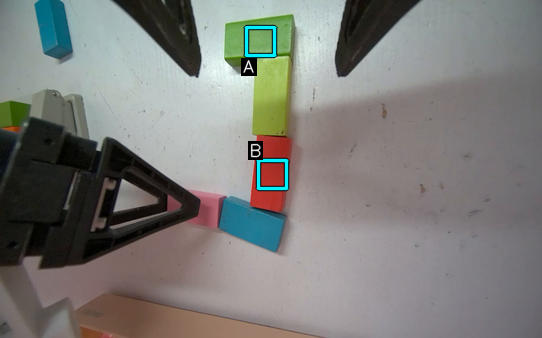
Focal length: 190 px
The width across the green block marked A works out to 30 millimetres.
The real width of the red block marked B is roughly 30 millimetres.
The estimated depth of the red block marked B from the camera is 160 millimetres.
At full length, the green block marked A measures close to 60 millimetres.
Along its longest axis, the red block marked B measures 59 millimetres.
